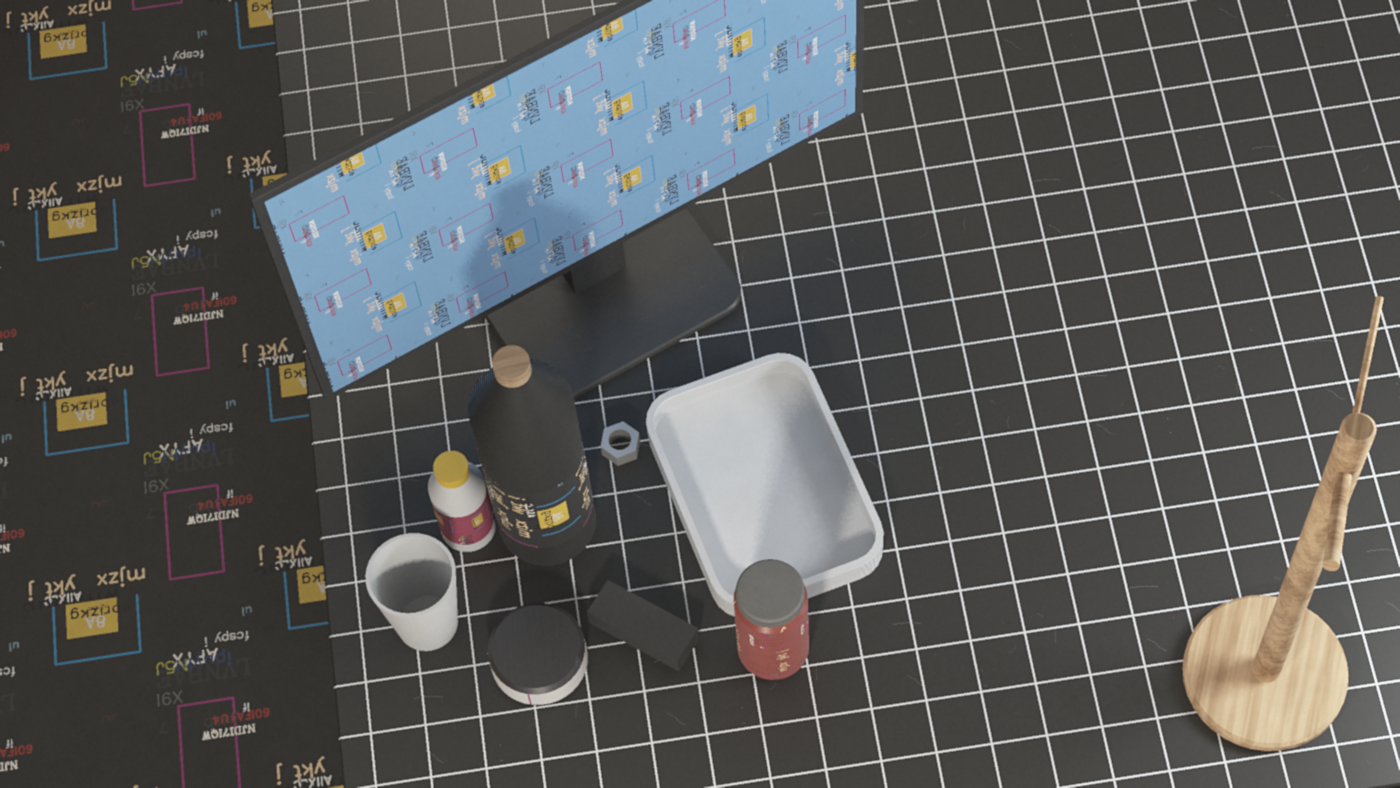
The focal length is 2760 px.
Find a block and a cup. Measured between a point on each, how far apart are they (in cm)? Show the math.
Block: pixel (643, 625), depth ≈ 240.2 cm
Cup: pixel (415, 589), depth ≈ 243.5 cm
Offset in the image plane ≈ 20.4 cm
Depth offset = 243.5 − 240.2 = 3.3 cm
Distance = √(offset in the image plane² + depth offset²) = √(20.4² + 3.3²) = 20.7 cm
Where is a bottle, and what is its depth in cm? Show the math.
Location: (533, 458)
Opposite edges: (482, 465), (582, 445)
Size in pixels = √((582 − 482)² + (465 − 445)²) = 102 px
Physical size ≈ 8.5 cm
Distance from the camera = focal length × physical size / size in pixels = 2760 × 8.5 / 102 = 230.0 cm
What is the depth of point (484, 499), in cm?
241.0
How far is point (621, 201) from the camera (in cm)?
245.9
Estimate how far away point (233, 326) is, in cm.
356.0
